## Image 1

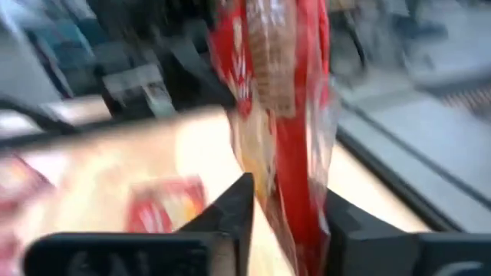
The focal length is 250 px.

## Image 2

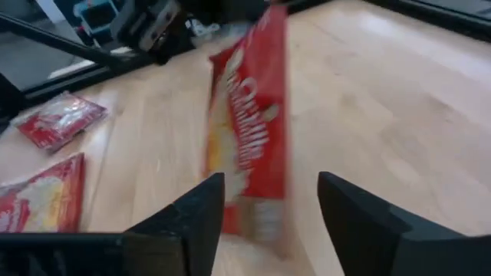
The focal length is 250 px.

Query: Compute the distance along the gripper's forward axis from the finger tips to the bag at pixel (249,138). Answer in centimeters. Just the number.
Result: 6.2
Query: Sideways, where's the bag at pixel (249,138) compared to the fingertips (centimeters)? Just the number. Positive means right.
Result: -0.9
